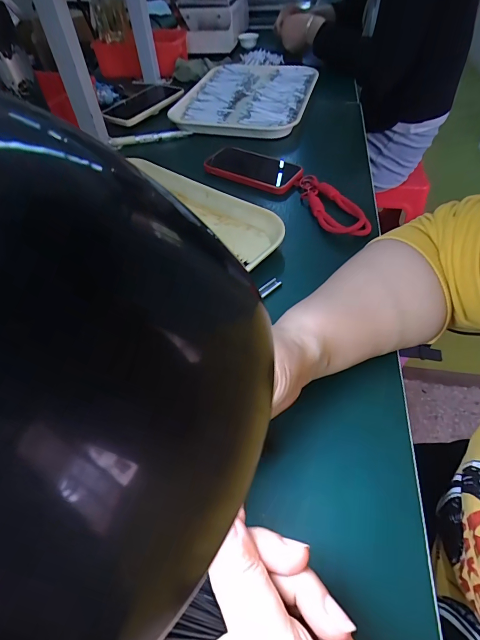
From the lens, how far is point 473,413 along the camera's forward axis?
3.502 feet

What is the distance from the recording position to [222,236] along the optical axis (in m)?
0.419

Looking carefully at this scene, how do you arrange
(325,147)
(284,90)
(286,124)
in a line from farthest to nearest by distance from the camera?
(325,147) → (284,90) → (286,124)

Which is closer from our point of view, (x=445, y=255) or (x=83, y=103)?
(x=445, y=255)

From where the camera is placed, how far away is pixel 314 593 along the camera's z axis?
137mm

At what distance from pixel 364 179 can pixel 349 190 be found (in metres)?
0.054

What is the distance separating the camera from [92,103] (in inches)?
20.67

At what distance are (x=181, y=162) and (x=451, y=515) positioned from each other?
58.5cm

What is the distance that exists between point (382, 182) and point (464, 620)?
1.030 metres

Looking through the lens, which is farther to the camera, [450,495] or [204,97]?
[204,97]

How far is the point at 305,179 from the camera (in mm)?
470

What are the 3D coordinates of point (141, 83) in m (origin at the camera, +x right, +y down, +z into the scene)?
(-0.226, -0.543, 0.793)

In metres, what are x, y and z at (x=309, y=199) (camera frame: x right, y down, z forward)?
(0.089, -0.153, 0.439)

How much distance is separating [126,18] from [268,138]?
1.472ft

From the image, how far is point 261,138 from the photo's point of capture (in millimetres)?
579

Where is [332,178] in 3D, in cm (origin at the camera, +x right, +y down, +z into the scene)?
(26.1, -39.9, 97.3)

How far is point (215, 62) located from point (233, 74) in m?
0.074

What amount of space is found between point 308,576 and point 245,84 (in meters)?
0.831

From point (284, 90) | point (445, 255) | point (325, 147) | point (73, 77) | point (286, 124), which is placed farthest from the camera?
point (325, 147)

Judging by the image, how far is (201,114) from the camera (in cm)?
61.5

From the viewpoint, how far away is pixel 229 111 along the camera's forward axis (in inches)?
24.76

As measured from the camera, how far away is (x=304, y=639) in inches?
4.80

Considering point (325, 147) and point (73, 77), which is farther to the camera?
point (325, 147)
